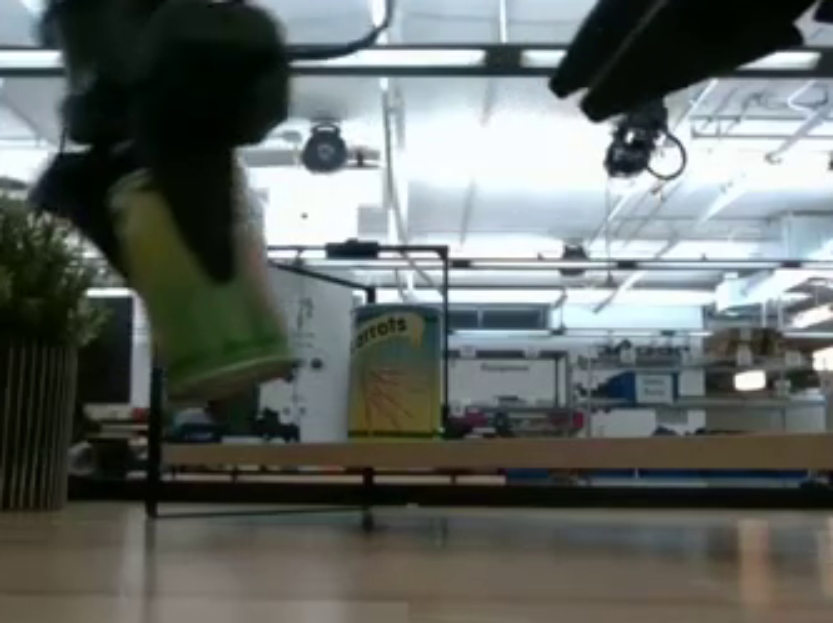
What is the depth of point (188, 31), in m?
0.302
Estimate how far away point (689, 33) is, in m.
0.303
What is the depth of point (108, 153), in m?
0.412
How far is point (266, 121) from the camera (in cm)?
43.1
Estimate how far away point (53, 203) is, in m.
0.419
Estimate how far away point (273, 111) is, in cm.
42.2
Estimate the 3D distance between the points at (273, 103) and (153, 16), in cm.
11.9
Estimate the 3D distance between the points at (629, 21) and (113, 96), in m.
0.244
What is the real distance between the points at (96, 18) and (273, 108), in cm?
9.3
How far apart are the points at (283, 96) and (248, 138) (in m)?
0.044
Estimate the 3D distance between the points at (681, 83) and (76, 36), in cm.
26.0
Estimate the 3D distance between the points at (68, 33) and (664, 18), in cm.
25.5
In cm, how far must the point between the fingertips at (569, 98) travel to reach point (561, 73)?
3.8
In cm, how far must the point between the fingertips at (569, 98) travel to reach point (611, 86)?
4.7
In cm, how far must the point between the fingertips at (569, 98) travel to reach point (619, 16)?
5.9
